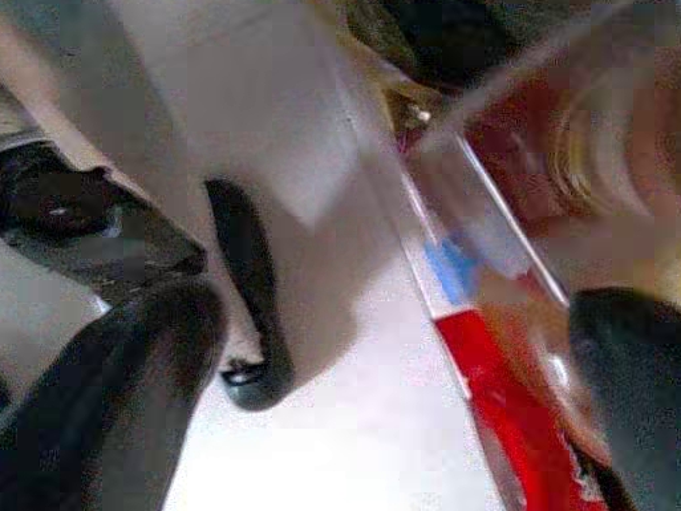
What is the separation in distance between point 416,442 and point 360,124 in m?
0.34

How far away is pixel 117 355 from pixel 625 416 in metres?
0.07

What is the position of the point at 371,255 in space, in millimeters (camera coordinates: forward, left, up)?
(563, -32, 0)

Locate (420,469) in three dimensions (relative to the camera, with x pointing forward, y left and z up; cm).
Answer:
(54.3, -8.2, -21.9)

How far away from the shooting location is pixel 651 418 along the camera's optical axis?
7.5 cm

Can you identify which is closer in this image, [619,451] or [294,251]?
[619,451]

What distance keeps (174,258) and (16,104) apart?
11.2 centimetres

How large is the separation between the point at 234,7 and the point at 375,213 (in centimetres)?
25.7

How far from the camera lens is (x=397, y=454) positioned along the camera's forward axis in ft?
1.79

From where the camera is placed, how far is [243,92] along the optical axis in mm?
567

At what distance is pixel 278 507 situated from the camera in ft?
1.78

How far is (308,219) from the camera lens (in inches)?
22.20

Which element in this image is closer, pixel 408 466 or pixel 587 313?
pixel 587 313

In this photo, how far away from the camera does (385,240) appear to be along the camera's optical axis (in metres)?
0.56

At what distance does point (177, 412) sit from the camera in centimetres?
8.3

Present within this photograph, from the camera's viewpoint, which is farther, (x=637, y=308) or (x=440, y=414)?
(x=440, y=414)

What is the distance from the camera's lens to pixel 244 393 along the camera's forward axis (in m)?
0.51
